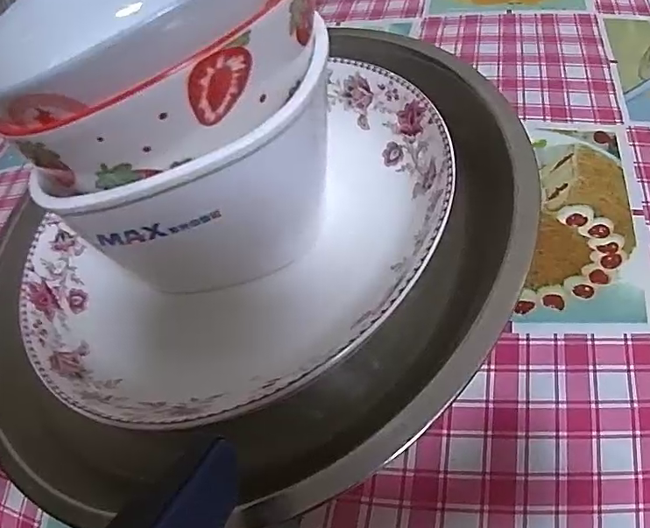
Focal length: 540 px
[request] Measure the straight-line distance from the white floral plate at (239, 356) to the strawberry bowl at (160, 85). In inches, please.
[reply] 3.6 inches
[request] Measure the straight-line distance from the steel plate at (476, 225) to the surface at (443, 169). In inches, please.
[reply] 1.1 inches
[request] Measure the straight-line distance from the checked tablecloth at (625, 409) to the surface at (444, 73). In inches, please.
[reply] 5.7 inches
